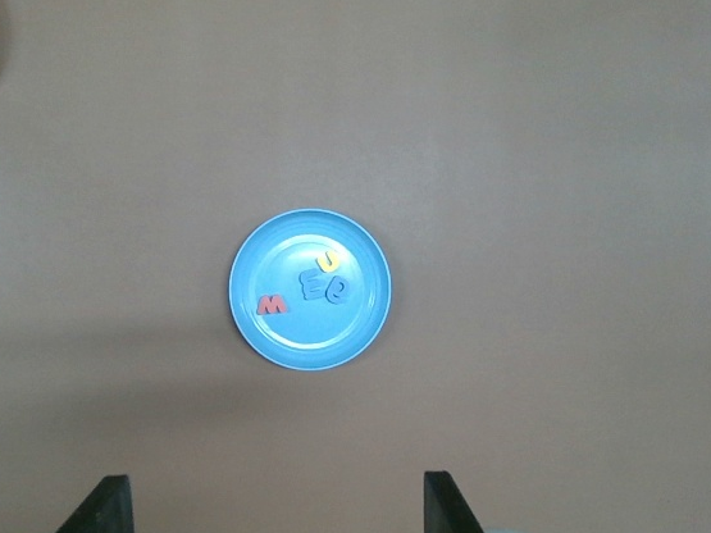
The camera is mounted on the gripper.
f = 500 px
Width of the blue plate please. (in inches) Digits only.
8
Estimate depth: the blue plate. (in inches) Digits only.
24
